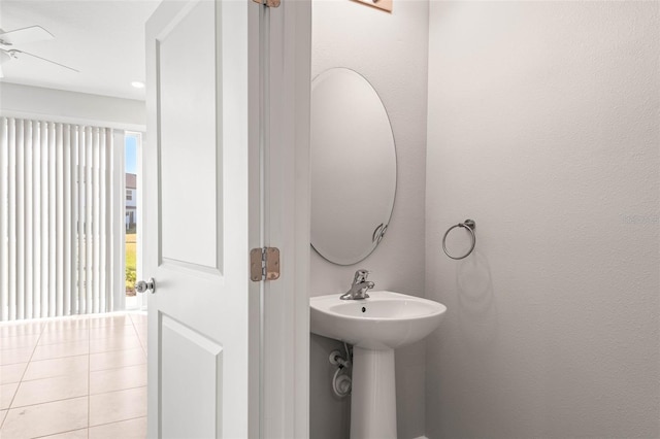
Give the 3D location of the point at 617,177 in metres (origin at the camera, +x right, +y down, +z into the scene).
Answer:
(0.97, -0.14, 1.48)

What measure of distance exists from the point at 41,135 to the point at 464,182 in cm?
496

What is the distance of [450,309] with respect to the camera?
2117mm

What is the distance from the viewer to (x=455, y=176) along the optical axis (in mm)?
2084

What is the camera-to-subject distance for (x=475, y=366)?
6.52 ft

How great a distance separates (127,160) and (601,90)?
212 inches

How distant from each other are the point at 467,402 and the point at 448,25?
5.85 feet

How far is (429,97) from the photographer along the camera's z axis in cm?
223

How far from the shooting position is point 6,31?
3.30m

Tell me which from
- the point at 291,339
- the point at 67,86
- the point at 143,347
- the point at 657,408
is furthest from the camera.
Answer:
the point at 67,86

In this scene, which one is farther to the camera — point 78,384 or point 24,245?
point 24,245

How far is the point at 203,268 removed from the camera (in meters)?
1.34

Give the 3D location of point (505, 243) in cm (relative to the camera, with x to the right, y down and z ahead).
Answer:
(74, 10, 185)

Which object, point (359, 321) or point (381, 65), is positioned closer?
point (359, 321)

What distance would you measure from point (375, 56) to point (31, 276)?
4801mm

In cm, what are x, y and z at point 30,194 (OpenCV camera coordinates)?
(-337, -28, 495)

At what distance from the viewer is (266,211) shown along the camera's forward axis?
3.66 ft

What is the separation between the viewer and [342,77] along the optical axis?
77.4 inches

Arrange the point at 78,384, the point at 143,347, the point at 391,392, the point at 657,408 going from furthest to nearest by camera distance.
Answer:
the point at 143,347 → the point at 78,384 → the point at 391,392 → the point at 657,408

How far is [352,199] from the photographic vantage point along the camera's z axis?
79.3 inches

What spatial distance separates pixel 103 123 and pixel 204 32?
176 inches

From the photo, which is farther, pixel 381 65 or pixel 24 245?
pixel 24 245

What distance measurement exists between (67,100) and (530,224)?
5020 mm
